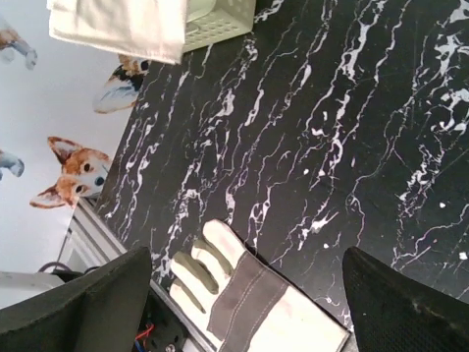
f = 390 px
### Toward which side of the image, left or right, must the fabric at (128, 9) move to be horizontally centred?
Right

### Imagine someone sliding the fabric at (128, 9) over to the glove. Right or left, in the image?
Right

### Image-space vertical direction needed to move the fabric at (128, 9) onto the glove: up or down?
Down

